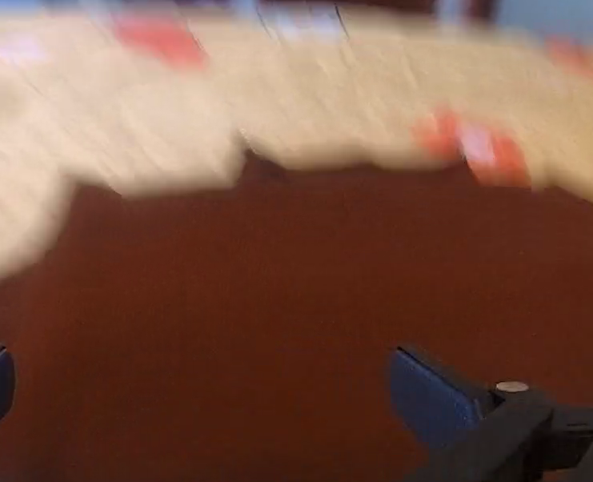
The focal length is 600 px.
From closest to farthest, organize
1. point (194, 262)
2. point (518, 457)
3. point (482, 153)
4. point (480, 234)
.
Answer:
1. point (518, 457)
2. point (194, 262)
3. point (480, 234)
4. point (482, 153)

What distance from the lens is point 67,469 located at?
192 mm

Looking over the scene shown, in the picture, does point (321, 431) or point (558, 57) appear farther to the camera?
point (558, 57)

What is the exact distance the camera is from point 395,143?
0.455m

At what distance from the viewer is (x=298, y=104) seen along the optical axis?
1.612 feet

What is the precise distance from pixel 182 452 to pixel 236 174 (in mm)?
205

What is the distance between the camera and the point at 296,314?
28.0 centimetres

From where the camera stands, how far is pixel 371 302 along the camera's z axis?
0.965 ft

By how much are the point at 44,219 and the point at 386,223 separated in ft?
0.647

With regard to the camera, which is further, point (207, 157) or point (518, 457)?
point (207, 157)

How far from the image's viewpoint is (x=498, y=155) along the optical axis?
467 millimetres

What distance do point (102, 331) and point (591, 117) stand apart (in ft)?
1.834

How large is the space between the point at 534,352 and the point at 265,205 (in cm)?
17.2

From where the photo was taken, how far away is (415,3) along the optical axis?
8.710ft

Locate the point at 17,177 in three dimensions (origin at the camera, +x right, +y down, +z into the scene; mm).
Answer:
(-172, -39, 341)

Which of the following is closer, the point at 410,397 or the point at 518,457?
the point at 518,457

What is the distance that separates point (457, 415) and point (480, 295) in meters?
0.214

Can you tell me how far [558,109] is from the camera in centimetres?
58.8

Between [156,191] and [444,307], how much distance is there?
0.177 metres

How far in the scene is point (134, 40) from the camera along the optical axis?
584 millimetres

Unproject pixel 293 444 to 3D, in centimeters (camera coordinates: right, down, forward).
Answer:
(0.0, 7.7, 22.0)

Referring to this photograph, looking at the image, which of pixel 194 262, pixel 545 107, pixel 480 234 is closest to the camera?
pixel 194 262

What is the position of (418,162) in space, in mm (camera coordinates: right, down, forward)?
(90, -56, 431)
